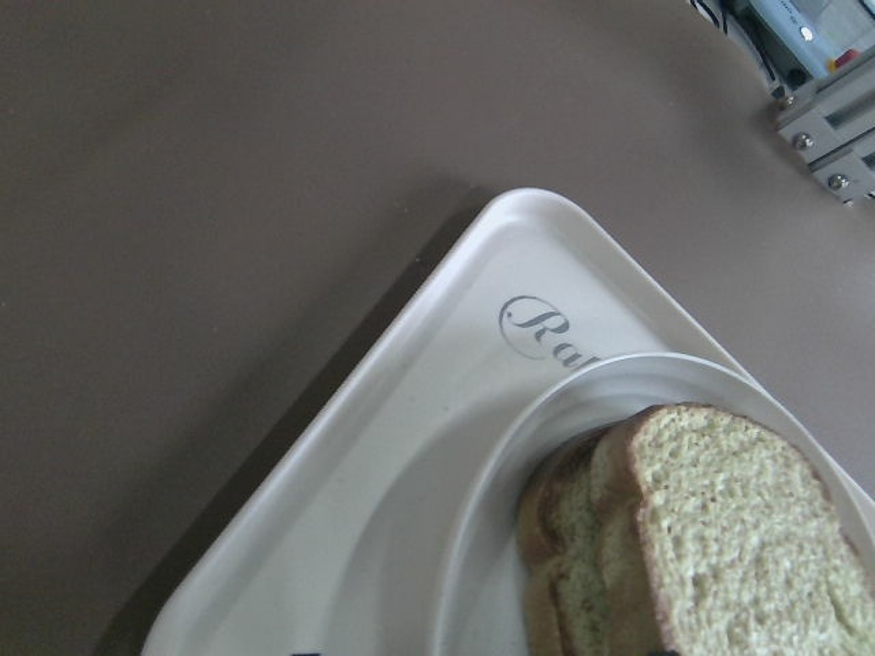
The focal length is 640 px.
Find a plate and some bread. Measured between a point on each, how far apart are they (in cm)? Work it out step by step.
Plate: pixel (547, 412), depth ≈ 21.7 cm
Bread: pixel (711, 533), depth ≈ 17.9 cm
Gap in the image plane ≈ 4.9 cm
Depth gap = 21.7 - 17.9 = 3.8 cm
Straight-line distance = √(gap in the image plane² + depth gap²) = √(4.9² + 3.8²) = 6.2 cm
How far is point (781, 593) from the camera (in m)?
0.181
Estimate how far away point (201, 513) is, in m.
0.169
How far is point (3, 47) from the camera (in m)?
0.183
